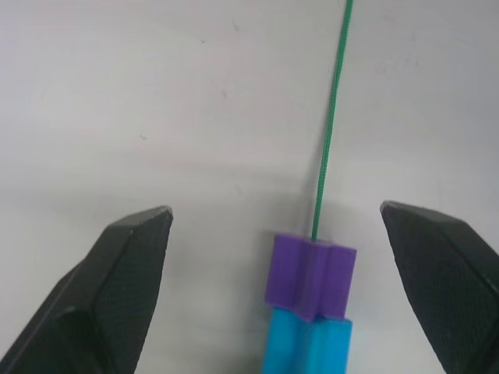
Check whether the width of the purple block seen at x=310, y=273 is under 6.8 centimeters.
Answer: yes
